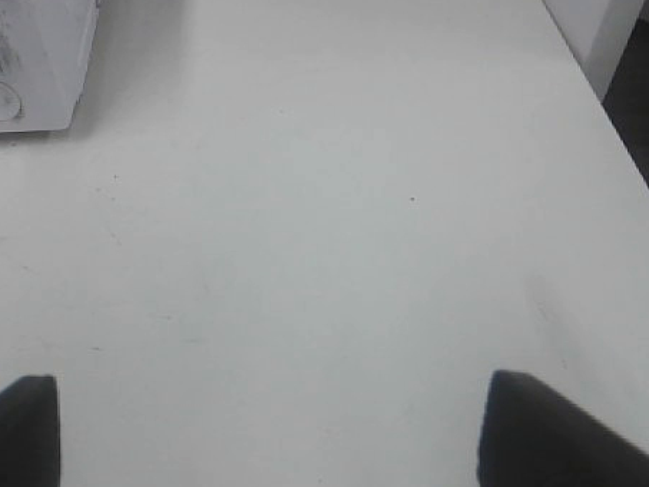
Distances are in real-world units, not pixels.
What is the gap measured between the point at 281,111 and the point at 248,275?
0.537ft

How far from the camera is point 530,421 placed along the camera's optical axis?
0.104 meters

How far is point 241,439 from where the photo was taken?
375 mm

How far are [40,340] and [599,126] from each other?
42.0cm

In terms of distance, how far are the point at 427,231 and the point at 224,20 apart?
0.961ft

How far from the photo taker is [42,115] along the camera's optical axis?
0.495 m

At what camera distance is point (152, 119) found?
21.35 inches

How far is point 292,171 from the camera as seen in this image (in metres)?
0.509

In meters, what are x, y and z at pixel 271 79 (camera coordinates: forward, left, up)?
(0.579, 0.043, 0.133)

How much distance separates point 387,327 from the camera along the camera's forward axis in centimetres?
42.4

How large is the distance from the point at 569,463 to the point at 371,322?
0.332 meters

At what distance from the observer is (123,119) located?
21.32 inches

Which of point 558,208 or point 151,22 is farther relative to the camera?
point 151,22

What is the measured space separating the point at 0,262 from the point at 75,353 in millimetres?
91

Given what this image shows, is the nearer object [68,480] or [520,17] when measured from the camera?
[68,480]

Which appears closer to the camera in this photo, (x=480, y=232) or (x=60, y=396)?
(x=60, y=396)

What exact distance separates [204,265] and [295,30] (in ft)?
0.892

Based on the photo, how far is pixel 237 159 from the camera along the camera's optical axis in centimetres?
51.5

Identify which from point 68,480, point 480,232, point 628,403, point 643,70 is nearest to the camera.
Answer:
point 68,480

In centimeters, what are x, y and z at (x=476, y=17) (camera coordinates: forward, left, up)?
(64.4, -13.3, 19.9)

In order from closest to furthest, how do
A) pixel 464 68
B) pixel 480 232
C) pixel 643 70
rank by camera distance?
pixel 480 232 < pixel 464 68 < pixel 643 70

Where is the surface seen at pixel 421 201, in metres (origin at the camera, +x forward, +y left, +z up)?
(0.493, -0.066, 0.029)

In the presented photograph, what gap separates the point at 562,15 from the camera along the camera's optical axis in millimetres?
631
